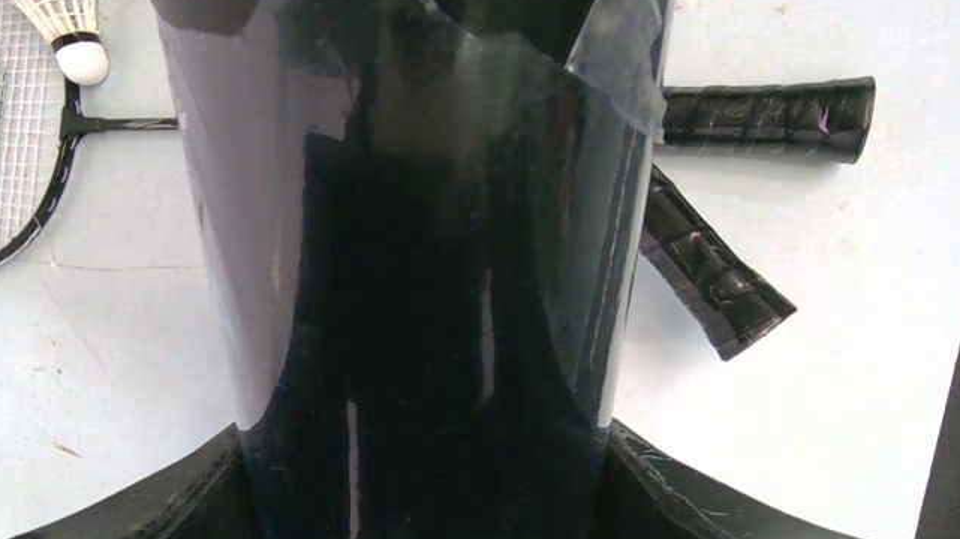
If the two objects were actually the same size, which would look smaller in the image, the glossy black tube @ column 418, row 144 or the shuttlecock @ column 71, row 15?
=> the shuttlecock
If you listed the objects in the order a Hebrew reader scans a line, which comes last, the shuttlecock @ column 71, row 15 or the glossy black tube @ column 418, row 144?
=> the shuttlecock
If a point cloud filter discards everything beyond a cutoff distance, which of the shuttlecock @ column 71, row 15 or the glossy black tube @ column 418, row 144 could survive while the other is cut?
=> the glossy black tube
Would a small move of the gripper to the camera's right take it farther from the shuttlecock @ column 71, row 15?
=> yes
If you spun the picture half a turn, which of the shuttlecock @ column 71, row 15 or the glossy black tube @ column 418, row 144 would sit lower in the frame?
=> the shuttlecock
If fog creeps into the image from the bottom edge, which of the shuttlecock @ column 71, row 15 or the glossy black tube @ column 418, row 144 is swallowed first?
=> the glossy black tube
